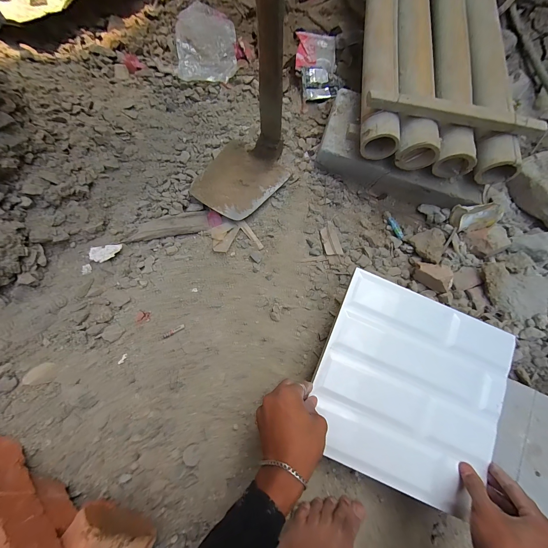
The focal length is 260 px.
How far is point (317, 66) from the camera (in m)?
0.723
